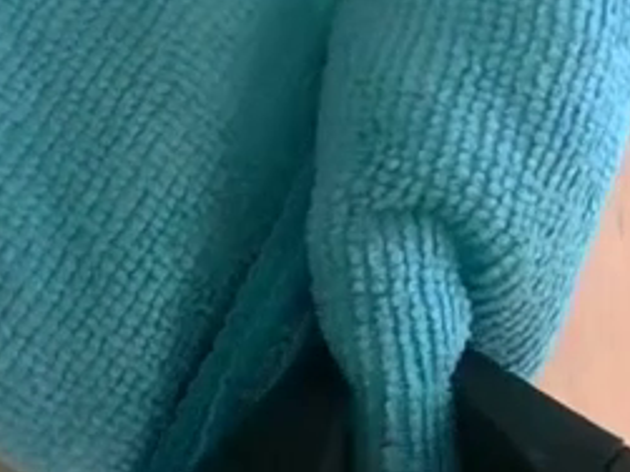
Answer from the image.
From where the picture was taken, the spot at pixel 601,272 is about 15 centimetres away.
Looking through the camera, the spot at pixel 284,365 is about 9 centimetres away.
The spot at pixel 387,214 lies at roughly 9 centimetres from the camera.
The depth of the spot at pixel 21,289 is 9 centimetres.
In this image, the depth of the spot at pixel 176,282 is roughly 10 centimetres.
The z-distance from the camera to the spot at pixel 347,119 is 10 centimetres.
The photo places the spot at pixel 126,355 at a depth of 9 centimetres.
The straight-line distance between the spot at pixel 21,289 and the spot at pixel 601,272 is 10 centimetres.
